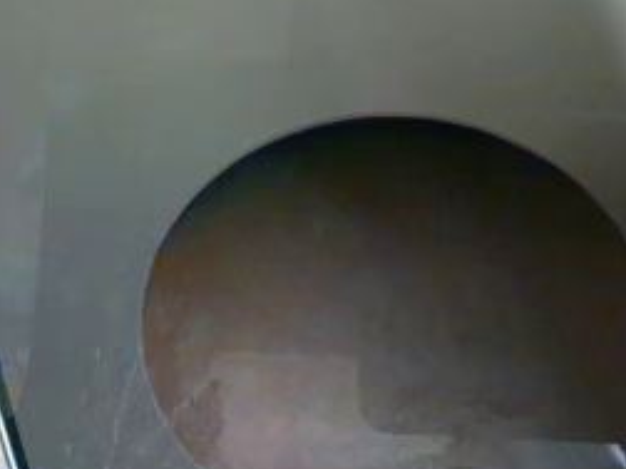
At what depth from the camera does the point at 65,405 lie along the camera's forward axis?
0.276 ft

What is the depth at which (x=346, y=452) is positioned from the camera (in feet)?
0.28

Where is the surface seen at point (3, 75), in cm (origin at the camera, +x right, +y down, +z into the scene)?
(-2.6, -1.3, 7.1)

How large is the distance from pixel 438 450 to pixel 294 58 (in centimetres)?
4.3

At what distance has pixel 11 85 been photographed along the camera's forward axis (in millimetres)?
72

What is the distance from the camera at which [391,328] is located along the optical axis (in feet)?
0.26

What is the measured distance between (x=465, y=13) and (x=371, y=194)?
18 millimetres

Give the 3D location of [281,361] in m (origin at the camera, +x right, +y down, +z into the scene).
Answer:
(-0.003, 0.013, 0.082)

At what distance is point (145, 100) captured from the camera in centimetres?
7.2

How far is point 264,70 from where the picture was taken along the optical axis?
70 mm

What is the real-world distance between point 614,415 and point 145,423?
0.159ft

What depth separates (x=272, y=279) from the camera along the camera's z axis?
7.8cm

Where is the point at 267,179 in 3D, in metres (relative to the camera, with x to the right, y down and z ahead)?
(-0.004, -0.005, 0.074)

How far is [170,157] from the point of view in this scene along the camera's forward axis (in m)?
0.07

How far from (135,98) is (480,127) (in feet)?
0.10

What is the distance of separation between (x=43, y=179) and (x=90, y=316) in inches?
0.55

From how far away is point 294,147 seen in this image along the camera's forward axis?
2.85 inches
